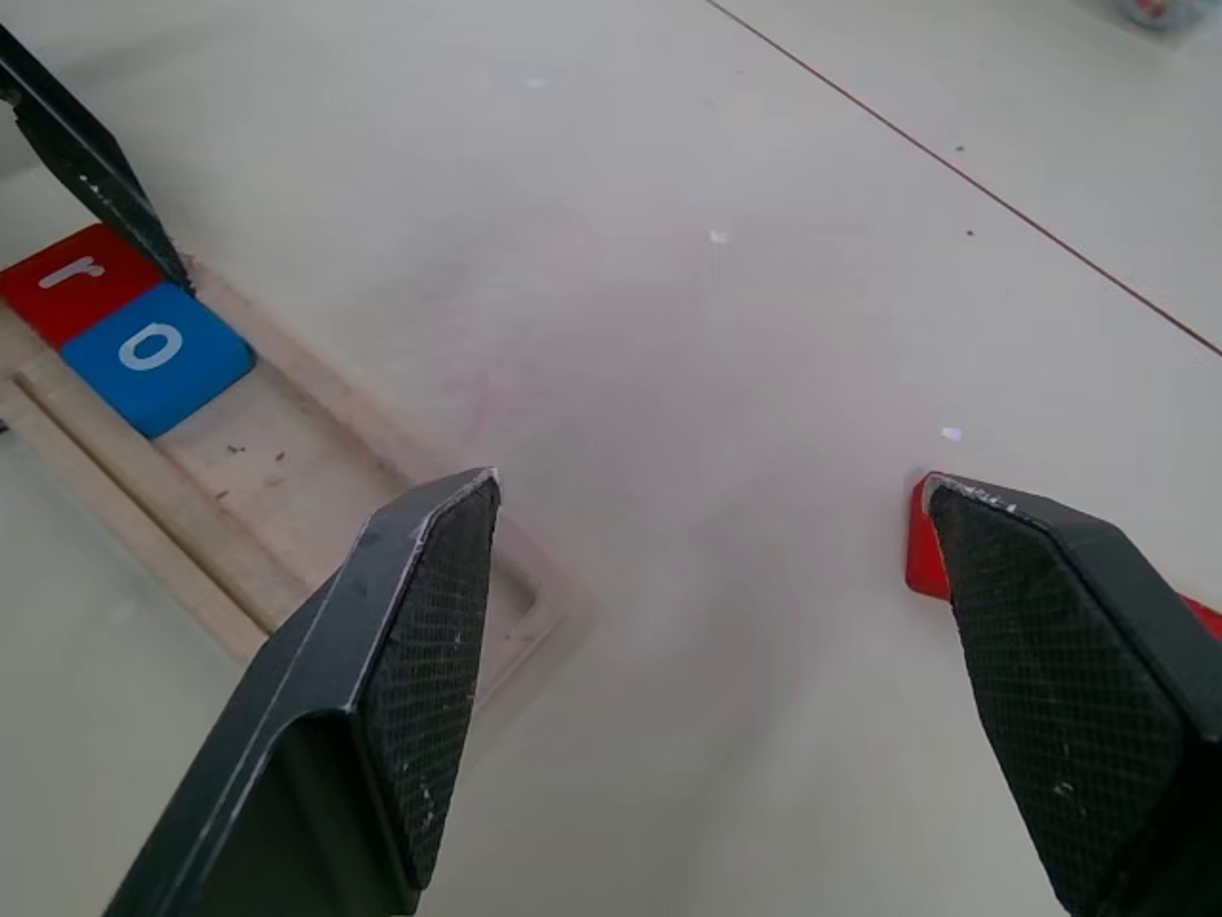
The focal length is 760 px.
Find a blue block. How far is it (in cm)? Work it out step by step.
Location: (159, 358)
Opposite edges: (103, 398), (213, 315)
Size in the image = sqrt((213 - 103)^2 + (398 - 315)^2) = 138 px
Physical size ≈ 3.2 cm
Depth = focal length * physical size / size in the image = 760 * 3.2 / 138 = 17.6 cm
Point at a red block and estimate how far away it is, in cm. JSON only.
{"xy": [65, 287], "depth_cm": 18.8}
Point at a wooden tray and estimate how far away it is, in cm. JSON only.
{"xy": [243, 505], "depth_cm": 16.7}
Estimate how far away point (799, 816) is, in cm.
13.2
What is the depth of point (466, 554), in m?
0.087
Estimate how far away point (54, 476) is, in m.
0.166
